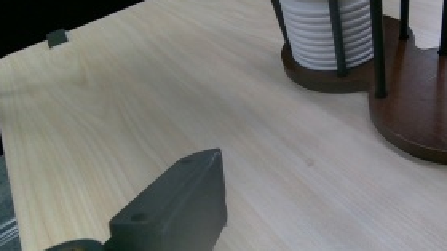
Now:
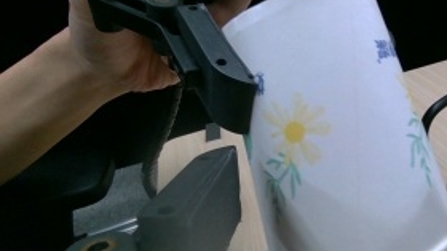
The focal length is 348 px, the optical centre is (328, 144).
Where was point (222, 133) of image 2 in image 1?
[70, 35]
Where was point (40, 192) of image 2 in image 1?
out of view
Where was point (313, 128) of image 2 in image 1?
out of view
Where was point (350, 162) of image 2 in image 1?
out of view
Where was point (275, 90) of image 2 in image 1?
out of view
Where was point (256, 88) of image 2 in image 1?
out of view
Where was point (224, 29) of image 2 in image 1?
out of view
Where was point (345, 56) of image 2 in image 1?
out of view
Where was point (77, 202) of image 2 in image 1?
out of view
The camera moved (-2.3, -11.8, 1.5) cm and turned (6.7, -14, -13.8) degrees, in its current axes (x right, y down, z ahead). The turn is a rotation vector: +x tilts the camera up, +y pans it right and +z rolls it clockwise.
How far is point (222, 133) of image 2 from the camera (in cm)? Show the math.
In image 1: (70, 35)
Lens distortion: small
Without the rotation = (70, 35) rotated by (-6.7, 14, 13.8) degrees = (211, 49)
Parallax in y = 49 - 133 = -84 px
Pixels from centre = 49 - 144 = -95 px
Depth = (focal length · move down - pixels from centre · move ahead) / parallax = (348 · (-11.8) - (-95) · 1.5) / (-84) = (-4106.4 - (-142.5)) / (-84) = -3963.9 / (-84) = 47.2 cm
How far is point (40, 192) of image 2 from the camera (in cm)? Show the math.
In image 1: out of view, so can't triangulate
Depth ≈ 31.9 cm
